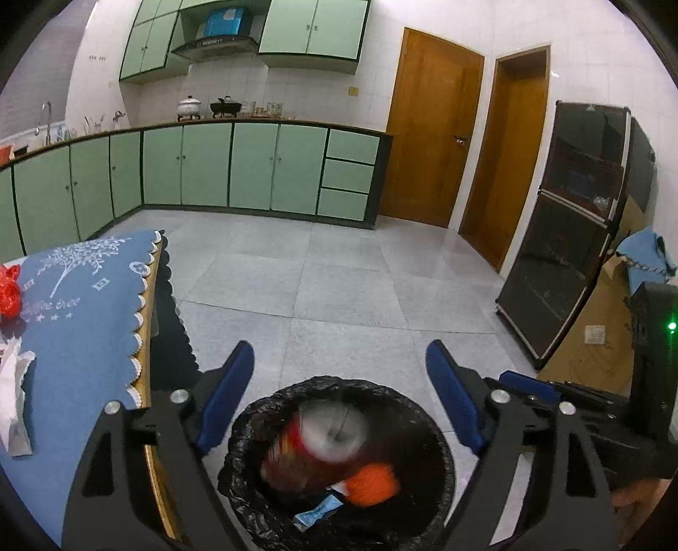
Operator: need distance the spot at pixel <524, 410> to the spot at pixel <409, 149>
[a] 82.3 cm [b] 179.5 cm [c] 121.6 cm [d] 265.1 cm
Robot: [d]
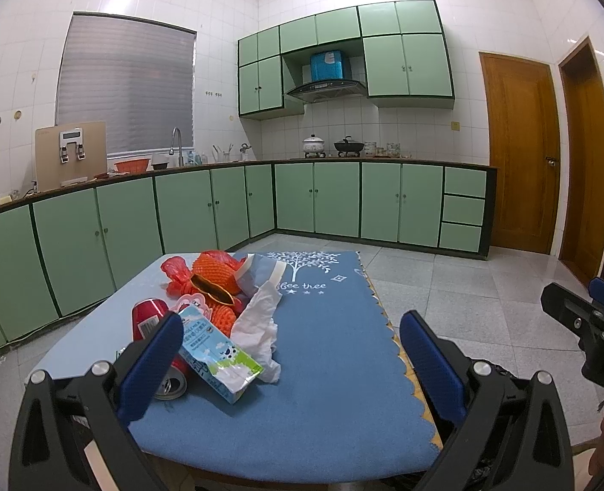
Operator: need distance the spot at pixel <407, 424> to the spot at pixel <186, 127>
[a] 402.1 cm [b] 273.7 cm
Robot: [b]
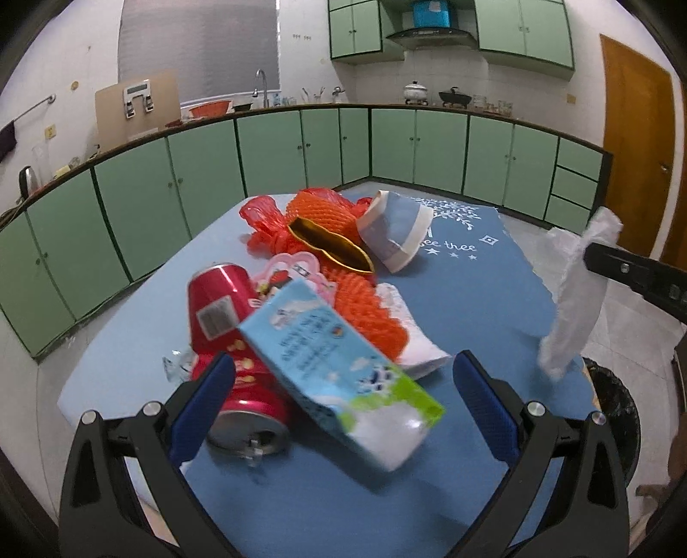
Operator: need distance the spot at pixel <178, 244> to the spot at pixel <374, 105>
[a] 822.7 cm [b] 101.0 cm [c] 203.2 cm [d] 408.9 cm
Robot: [c]
